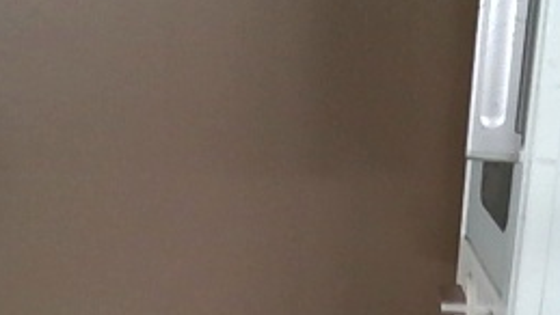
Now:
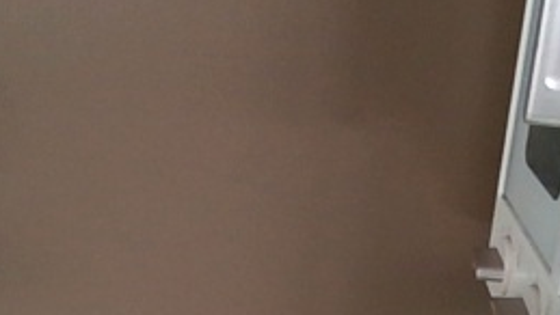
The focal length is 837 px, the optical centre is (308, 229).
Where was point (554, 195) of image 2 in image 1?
[502, 226]
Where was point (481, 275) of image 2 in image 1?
[446, 309]
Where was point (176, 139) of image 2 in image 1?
[159, 195]
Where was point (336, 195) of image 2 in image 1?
[311, 243]
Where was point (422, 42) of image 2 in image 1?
[384, 97]
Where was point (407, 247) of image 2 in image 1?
[380, 290]
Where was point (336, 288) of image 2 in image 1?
out of view
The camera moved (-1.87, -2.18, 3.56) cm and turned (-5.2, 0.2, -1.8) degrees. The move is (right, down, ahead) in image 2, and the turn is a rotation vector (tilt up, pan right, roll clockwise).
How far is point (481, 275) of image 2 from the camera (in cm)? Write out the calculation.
Same point in image 1: (446, 309)
Lens distortion: small
Corrected for the turn = (446, 309) rotated by (5.2, -0.2, 1.8) degrees = (441, 237)
Disparity in x = 441 − 481 = -40 px
Pixels from centre = 441 − 308 = 133 px
Depth = (focal length × move right − pixels from centre × move ahead) / disparity = (837 × (-1.87) − 133 × 3.56) / (-40) = (-1565.19 − 473.48) / (-40) = -2038.67 / (-40) = 51.0 cm
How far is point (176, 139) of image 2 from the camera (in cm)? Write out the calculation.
Same point in image 1: (159, 195)
Lens distortion: small
Corrected for the turn = (159, 195) rotated by (5.2, -0.2, 1.8) degrees = (157, 114)
Disparity in y = 114 − 139 = -25 px
Pixels from centre = 114 − 229 = -115 px
Depth = (focal length × move down − pixels from centre × move ahead) / disparity = (837 × (-2.18) − (-115) × 3.56) / (-25) = (-1824.66 − (-409.4)) / (-25) = -1415.26 / (-25) = 56.6 cm
